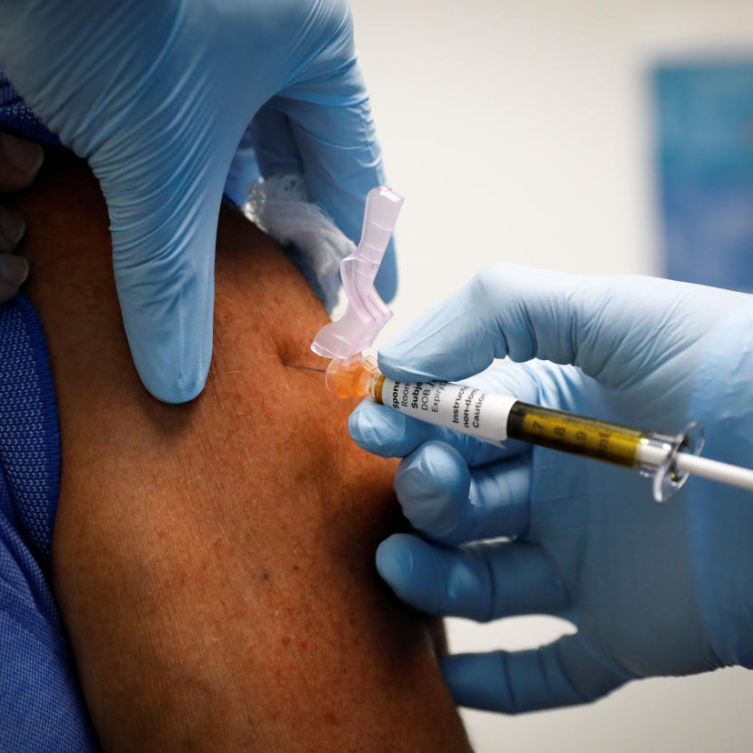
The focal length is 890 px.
What's the camera depth reading for the printed label on syringe, in metres? Answer in JSON.
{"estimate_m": 0.216}
How long is the printed label on syringe at its longest point, in metres? Answer in JSON.
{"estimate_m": 0.031}
Need depth of the pink plastic safety clip from the camera. Use metres. Answer in JSON.
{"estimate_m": 0.224}
camera to the syringe barrel at pixel (508, 420) distance pls
Use metres. Answer in JSON.
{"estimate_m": 0.209}
